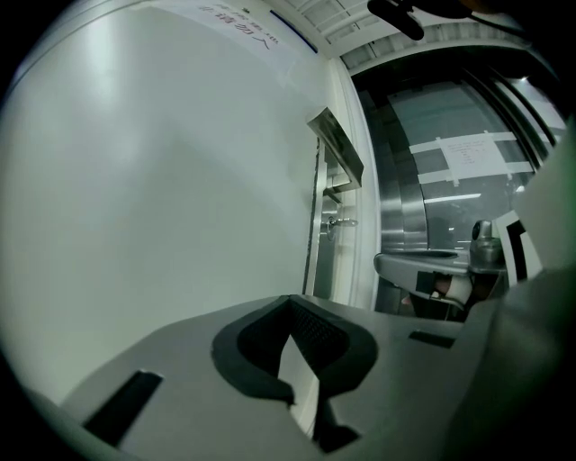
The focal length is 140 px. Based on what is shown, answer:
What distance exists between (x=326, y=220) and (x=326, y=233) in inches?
0.78

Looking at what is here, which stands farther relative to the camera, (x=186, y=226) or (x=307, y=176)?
(x=307, y=176)

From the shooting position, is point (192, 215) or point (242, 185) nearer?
point (192, 215)

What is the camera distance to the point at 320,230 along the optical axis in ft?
0.606

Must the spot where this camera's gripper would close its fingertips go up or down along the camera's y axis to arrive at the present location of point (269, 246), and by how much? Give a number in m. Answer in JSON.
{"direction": "up", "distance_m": 0.037}

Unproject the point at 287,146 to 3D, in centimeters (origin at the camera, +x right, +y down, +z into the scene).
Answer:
(0.0, -11.1, 16.2)

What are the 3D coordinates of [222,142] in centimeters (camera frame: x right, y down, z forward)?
(-5.9, -7.9, 10.3)

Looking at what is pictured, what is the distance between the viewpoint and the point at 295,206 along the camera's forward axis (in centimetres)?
16.7

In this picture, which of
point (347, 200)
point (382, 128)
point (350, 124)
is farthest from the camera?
point (382, 128)

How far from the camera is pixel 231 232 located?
0.109 m

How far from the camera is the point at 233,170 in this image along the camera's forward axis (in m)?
0.112

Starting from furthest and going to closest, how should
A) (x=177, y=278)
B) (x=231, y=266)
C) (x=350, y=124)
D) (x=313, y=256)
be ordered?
(x=350, y=124) > (x=313, y=256) > (x=231, y=266) > (x=177, y=278)

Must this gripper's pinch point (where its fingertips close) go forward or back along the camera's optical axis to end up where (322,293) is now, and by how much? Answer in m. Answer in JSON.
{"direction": "forward", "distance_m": 0.076}

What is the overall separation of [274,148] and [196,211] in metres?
0.114

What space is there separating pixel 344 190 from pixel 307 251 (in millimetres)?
115

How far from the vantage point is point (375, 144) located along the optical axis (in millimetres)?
495

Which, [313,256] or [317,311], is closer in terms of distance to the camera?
[317,311]

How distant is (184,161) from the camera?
82 mm

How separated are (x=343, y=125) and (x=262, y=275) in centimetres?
39.4

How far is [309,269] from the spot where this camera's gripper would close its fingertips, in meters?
0.069

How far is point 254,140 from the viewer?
12.7 centimetres

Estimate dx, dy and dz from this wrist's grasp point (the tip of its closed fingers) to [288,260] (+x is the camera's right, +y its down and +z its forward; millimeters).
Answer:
(-7, -18, 45)

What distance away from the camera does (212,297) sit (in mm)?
93

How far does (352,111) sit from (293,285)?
1.646 feet

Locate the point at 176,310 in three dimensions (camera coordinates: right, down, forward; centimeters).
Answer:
(-7.9, 5.8, 7.3)

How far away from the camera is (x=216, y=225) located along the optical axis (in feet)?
0.330

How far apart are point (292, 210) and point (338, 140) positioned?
94 millimetres
